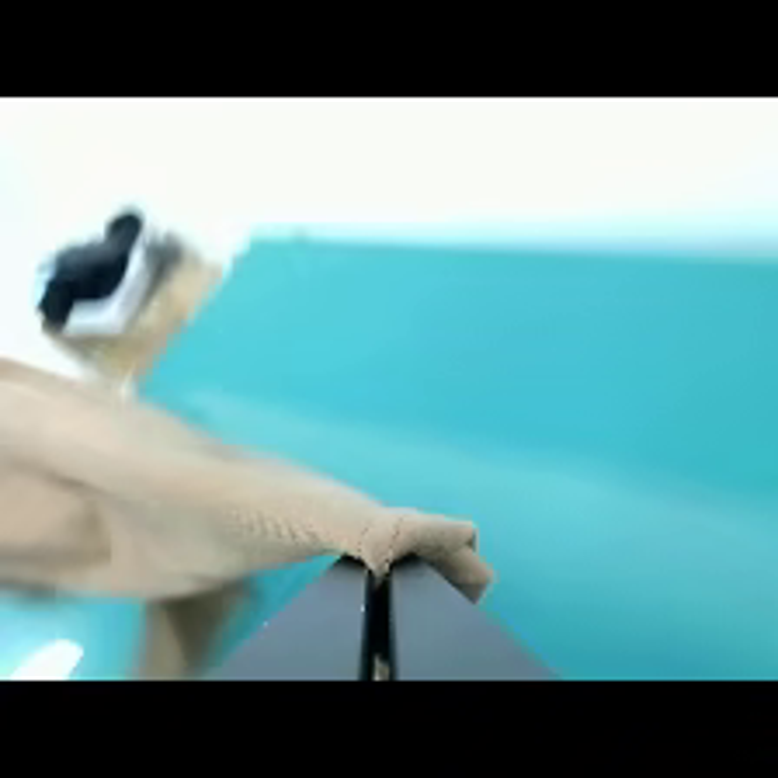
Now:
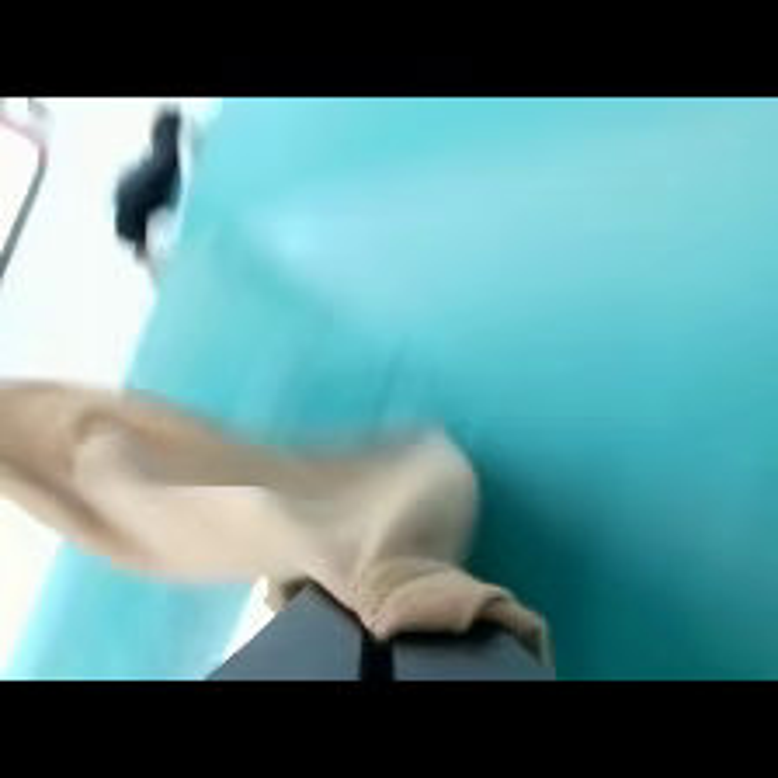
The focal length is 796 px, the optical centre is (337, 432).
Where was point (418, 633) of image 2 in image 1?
on the gripper
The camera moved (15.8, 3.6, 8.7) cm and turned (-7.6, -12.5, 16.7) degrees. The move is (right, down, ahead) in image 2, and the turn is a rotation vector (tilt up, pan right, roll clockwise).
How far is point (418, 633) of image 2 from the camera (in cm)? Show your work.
Same point in image 1: it moves with the camera, so can't triangulate
Depth by eye: about 14.4 cm
